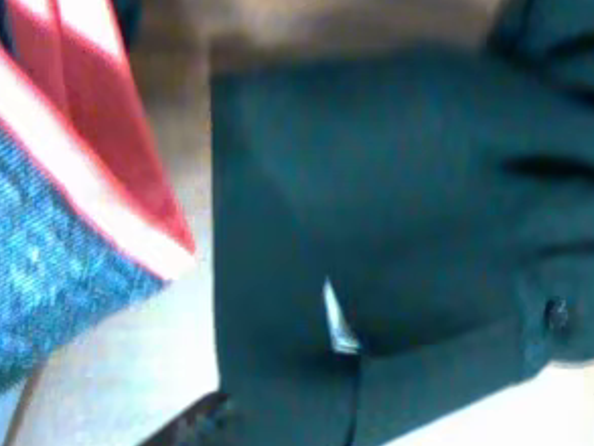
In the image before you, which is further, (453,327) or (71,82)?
(453,327)

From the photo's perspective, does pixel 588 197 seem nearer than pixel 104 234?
No

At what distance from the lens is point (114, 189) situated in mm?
143

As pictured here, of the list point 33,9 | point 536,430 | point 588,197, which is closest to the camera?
point 33,9

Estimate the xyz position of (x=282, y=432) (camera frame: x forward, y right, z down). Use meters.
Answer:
(0.225, -0.004, 0.069)

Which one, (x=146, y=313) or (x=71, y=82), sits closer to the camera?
(x=71, y=82)

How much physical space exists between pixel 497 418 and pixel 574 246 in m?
0.07

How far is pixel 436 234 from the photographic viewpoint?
0.23 meters

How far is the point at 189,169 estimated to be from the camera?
0.792 ft

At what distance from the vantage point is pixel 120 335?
0.815ft

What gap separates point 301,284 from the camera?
0.23 m

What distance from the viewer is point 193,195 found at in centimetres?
24.2

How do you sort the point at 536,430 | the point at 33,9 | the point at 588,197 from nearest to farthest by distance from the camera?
the point at 33,9 < the point at 588,197 < the point at 536,430

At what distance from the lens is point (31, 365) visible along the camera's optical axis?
159mm

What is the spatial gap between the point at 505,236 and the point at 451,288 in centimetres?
2.7

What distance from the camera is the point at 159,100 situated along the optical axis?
24.0 cm

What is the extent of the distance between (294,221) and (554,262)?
0.09 metres

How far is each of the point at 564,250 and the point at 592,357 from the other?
4.6cm

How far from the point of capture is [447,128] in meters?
0.21

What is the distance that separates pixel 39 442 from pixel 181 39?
0.15 metres

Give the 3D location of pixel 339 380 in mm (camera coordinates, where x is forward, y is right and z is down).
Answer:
(224, 15, 52)

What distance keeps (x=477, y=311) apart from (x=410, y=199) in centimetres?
4.6

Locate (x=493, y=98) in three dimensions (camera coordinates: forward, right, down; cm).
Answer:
(21.3, 6.6, -4.2)
